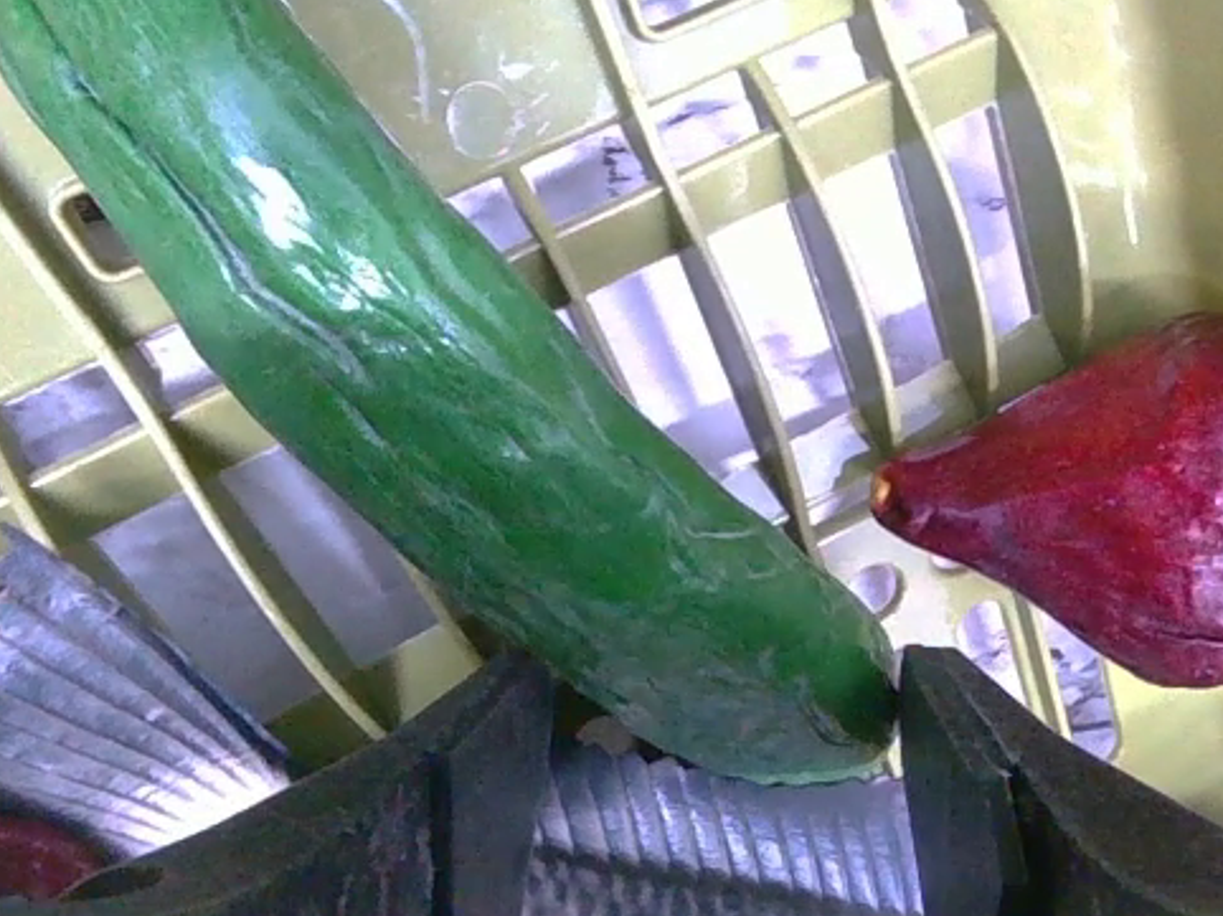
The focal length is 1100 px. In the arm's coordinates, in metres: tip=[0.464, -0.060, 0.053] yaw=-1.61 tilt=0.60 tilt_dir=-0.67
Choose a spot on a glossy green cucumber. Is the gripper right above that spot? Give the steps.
Glossy green cucumber: at (369, 326)
Spot straight below the gripper: (726, 665)
Offset right in the image ≈ -0.040 m
Offset up in the image ≈ 0.055 m
Image right, in the arm's axes = (cos(yaw), sin(yaw)) = (cos(-1.61), sin(-1.61)) = (-0.039, -0.999)
Image up, in the arm's axes = (-sin(yaw), cos(yaw)) = (0.999, -0.039)
Move = offset right × image right + offset up × image up = -0.040 × (-0.039, -0.999) + 0.055 × (0.999, -0.039) = (0.057, 0.038) m
New position = tip + move = (0.464, -0.060) + (0.057, 0.038) = (0.521, -0.022) m
Length of the move = √(0.057² + 0.038²) = 0.069 m
Lined up (within 0.02 m)? 0.069 ≥ 0.02, so no
